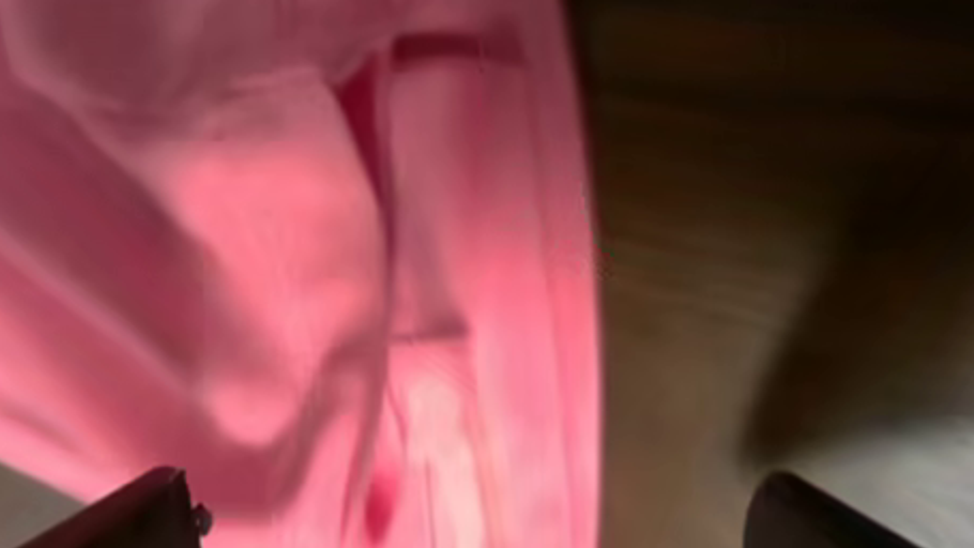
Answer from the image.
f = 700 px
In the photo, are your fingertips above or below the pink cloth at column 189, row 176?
below
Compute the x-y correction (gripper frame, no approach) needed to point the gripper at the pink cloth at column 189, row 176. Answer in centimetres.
3.8 cm left; 4.1 cm up
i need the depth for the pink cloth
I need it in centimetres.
9.3 cm
